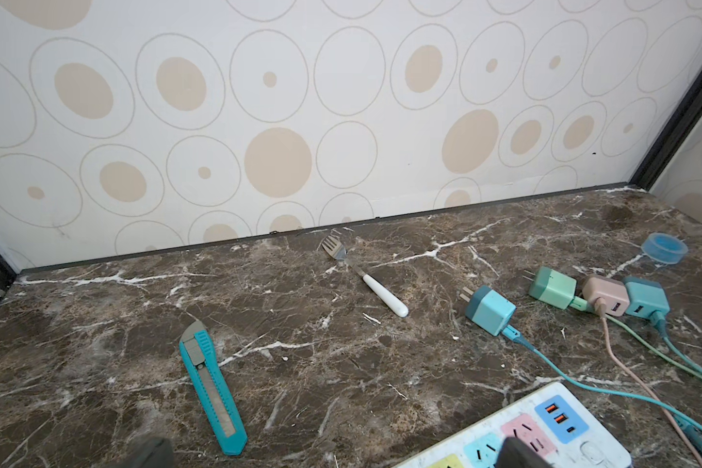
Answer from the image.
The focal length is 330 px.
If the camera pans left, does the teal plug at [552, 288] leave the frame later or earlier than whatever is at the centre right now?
Earlier
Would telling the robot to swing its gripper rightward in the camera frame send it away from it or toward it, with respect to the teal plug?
Toward it
